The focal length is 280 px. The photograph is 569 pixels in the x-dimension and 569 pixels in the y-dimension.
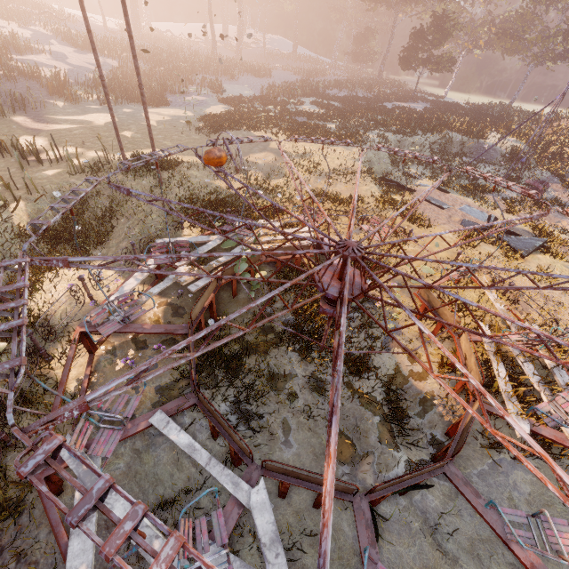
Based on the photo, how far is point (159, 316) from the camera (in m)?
8.81

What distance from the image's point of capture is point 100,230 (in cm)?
1096

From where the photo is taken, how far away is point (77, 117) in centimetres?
1973

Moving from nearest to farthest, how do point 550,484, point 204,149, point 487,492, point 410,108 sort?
1. point 550,484
2. point 487,492
3. point 204,149
4. point 410,108

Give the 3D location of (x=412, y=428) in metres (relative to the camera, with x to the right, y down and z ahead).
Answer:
(3.05, 3.43, 6.80)

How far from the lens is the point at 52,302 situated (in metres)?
8.04

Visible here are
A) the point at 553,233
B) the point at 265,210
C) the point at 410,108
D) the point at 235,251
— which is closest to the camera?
the point at 235,251

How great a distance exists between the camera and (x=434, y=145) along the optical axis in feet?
81.3

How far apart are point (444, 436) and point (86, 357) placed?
355 inches

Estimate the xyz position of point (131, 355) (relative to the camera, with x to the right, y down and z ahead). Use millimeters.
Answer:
(-4106, 1892, 7617)

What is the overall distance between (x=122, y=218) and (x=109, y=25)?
84685 millimetres

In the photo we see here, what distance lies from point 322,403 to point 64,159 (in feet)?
56.2

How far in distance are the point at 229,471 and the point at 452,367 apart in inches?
238

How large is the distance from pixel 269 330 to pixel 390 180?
13.8 metres

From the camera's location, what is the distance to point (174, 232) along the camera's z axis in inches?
422

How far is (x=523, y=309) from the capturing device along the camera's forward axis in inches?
378

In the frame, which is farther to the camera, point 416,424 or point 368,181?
point 368,181

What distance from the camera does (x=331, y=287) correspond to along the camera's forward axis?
5.74m

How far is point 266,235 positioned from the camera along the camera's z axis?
1055 cm

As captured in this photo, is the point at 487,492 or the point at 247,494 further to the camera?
the point at 487,492

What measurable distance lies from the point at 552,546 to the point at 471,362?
130 inches

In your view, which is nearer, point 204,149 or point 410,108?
point 204,149

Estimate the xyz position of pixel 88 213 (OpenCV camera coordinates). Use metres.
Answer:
(-8.21, -2.96, 11.92)
